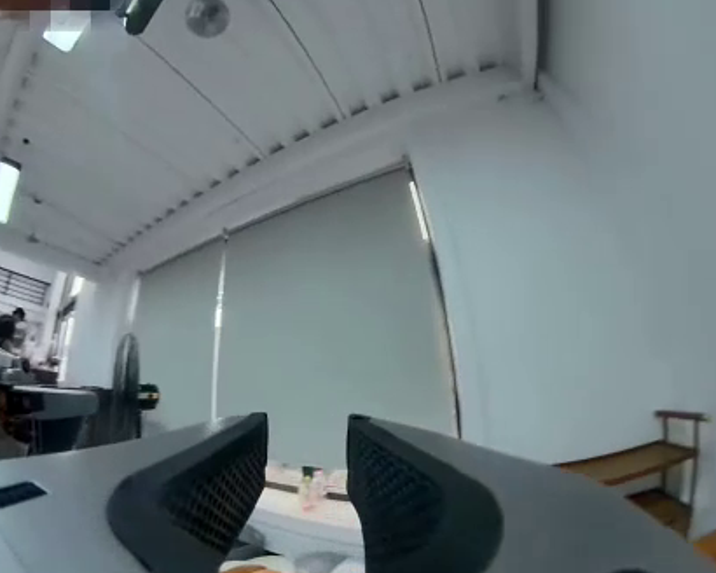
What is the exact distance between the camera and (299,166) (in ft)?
6.518

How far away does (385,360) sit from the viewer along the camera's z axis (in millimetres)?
1555

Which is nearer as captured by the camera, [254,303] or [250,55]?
[250,55]

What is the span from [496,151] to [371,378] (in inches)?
61.67

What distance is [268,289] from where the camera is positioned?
203.4 centimetres

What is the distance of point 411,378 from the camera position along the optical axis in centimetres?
147.3

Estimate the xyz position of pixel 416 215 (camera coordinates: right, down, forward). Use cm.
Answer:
(40.1, -47.2, 175.6)

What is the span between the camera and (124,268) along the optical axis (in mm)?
2929

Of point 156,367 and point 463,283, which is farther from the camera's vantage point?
point 156,367

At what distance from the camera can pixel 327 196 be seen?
207.9cm

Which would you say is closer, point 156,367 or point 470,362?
point 470,362

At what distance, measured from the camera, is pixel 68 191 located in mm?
1660

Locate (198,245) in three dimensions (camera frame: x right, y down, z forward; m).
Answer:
(-1.765, -0.462, 2.561)

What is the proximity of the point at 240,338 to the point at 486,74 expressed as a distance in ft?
9.169

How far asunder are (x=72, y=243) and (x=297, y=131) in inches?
144.49

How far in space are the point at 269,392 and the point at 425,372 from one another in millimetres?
1085

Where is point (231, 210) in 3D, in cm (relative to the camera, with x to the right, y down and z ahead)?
(-121.2, -74.8, 229.7)

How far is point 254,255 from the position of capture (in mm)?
2200

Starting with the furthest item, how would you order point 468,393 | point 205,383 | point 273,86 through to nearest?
point 205,383 > point 273,86 > point 468,393

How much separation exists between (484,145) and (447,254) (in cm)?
76.7

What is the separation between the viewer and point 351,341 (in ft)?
5.457

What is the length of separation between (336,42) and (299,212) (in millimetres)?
1304

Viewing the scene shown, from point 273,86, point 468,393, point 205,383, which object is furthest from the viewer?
point 205,383
